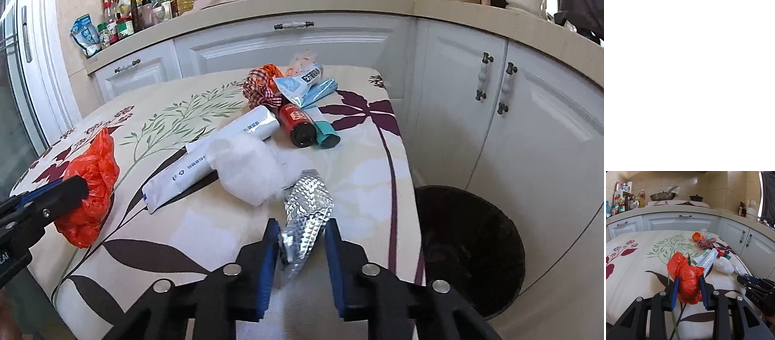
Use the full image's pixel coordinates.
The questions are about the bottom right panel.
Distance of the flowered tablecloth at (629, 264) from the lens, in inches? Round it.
8 in
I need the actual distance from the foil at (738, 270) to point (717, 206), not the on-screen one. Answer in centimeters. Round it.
105 cm
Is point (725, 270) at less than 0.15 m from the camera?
no
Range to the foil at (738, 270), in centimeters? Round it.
21 cm
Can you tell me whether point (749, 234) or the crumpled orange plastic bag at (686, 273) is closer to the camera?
the crumpled orange plastic bag at (686, 273)
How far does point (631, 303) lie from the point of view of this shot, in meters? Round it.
0.10 m
